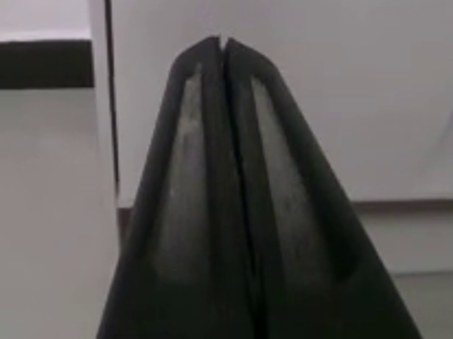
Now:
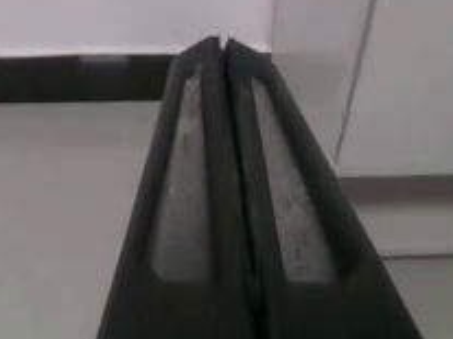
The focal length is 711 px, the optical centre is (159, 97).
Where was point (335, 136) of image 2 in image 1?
[97, 164]
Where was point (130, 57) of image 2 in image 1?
out of view
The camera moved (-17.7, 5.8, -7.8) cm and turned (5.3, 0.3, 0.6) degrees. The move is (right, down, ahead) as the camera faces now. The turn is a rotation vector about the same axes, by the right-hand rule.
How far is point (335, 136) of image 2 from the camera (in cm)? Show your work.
Match in image 1: (97, 164)
Lens distortion: small
With the camera's turn undone = (97, 164) rotated by (-5.3, -0.3, -0.6) degrees = (93, 232)
Parallax in x = 93 − 335 = -242 px
Pixels from centre = 93 − 159 = -66 px
Depth = (focal length × move right − pixels from centre × move ahead) ÷ parallax = (711 × (-17.7) − (-66) × (-7.8)) ÷ (-242) = (-12584.7 − 514.8) ÷ (-242) = -13099.5 ÷ (-242) = 54.1 cm
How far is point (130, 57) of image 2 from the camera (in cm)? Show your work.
Match in image 1: out of view, so can't triangulate
Depth ≈ 74.5 cm
